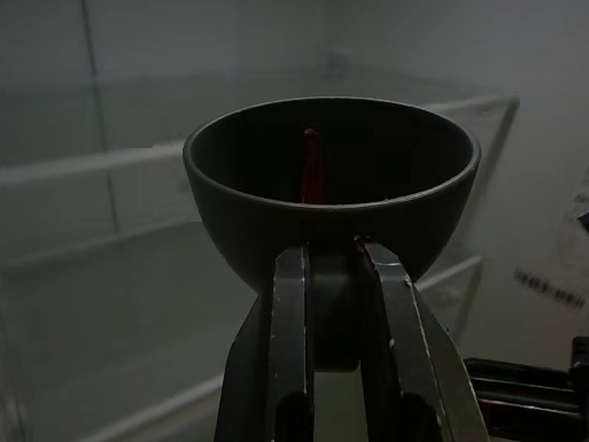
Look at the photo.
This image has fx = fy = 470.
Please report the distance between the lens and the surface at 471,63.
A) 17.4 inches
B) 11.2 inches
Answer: A
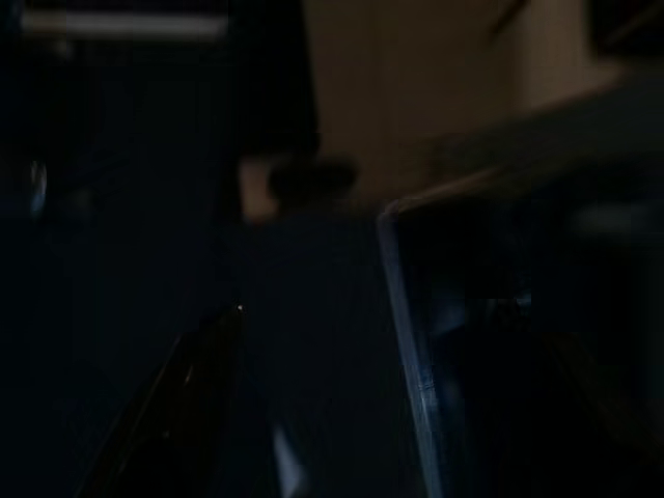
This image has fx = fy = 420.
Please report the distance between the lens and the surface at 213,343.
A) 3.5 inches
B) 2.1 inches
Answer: A
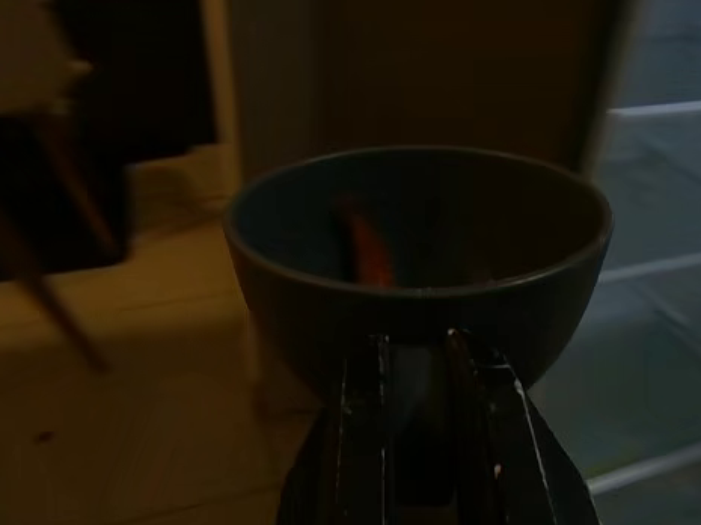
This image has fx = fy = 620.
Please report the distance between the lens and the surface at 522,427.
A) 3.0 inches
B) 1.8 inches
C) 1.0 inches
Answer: A
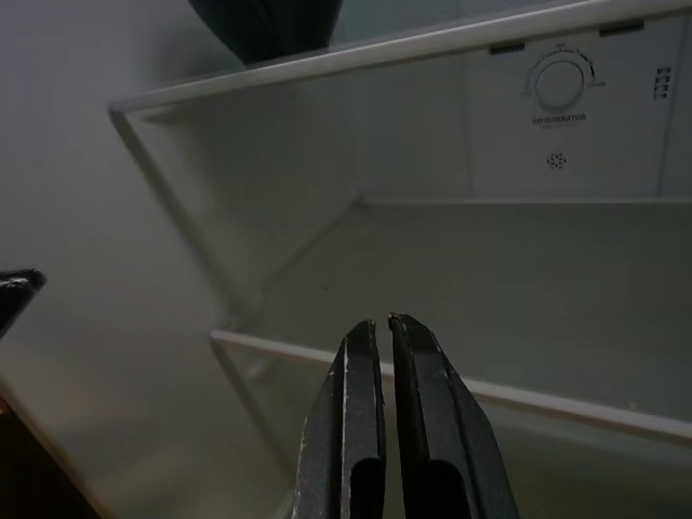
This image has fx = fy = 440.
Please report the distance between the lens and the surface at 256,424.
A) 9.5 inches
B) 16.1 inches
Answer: B
